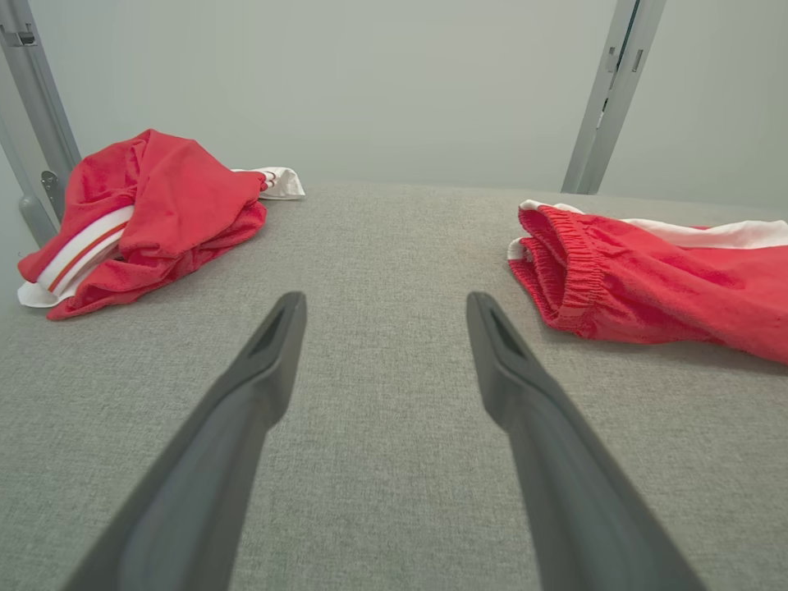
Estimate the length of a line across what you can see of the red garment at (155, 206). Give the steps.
Actual size ≈ 17.4 cm
Edges: (20, 273), (229, 170)
Apparent size = √((229 - 20)² + (273 - 170)²) = 233 px
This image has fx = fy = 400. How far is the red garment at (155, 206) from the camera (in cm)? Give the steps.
Distance from the camera = focal length · actual size / apparent size = 400 · 17.4 / 233 = 29.9 cm
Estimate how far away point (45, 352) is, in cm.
25.1
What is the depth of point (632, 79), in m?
0.680
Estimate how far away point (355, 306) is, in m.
0.280
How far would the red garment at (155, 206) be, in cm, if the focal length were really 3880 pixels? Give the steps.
Distance from the camera = focal length · actual size / apparent size = 3880 · 17.4 / 233 = 289.8 cm
